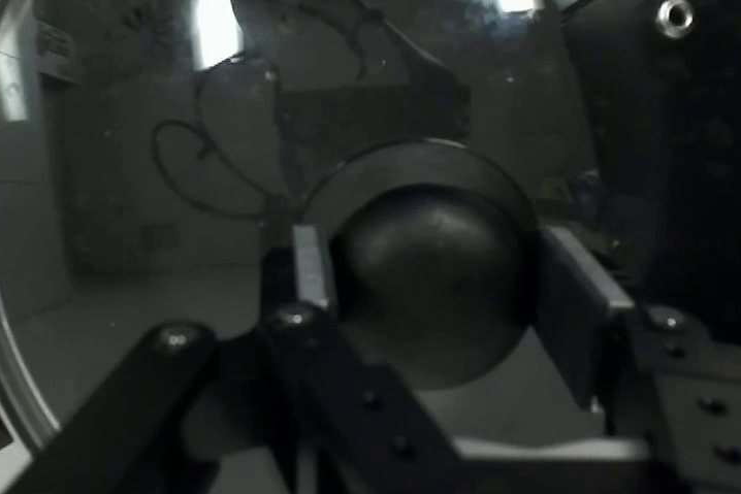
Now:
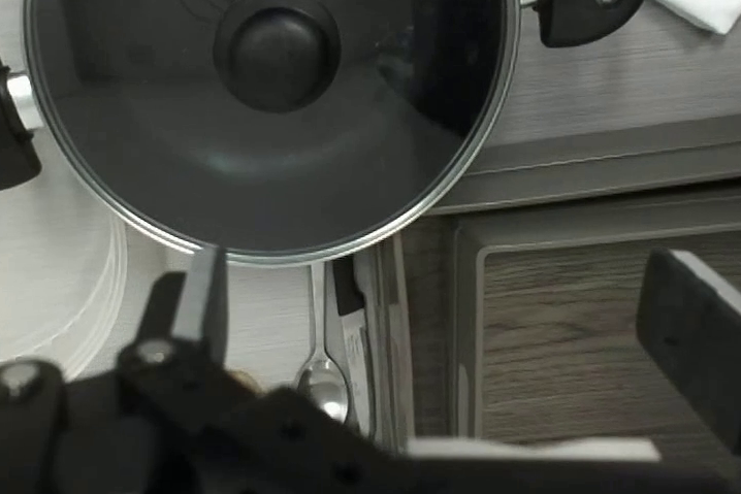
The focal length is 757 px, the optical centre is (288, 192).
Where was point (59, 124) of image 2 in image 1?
[35, 365]
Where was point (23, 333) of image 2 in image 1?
out of view
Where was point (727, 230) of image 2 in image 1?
out of view
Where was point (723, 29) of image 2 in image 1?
out of view
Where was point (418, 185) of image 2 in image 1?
hidden
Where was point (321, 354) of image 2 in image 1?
out of view
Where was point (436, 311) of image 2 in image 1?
out of view
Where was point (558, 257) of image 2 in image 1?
out of view
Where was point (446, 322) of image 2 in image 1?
out of view
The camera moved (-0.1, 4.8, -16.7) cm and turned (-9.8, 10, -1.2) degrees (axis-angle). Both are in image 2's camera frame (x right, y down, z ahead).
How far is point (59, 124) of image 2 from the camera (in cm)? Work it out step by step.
In image 1: (35, 365)
Lens distortion: small
Without the rotation = (35, 365) rotated by (9.8, -10, 1.2) degrees = (-117, 233)
Shift in x = -117 − 59 = -176 px
Pixels from centre = -117 − 288 = -405 px
Depth = (focal length × move right − pixels from centre × move ahead) ÷ shift = (757 × (-0.1) − (-405) × (-16.7)) ÷ (-176) = (-75.7 − 6763.5) ÷ (-176) = -6839.2 ÷ (-176) = 38.9 cm
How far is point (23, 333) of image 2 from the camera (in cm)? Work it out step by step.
In image 1: out of view, so can't triangulate
Depth by eye ≈ 53.8 cm
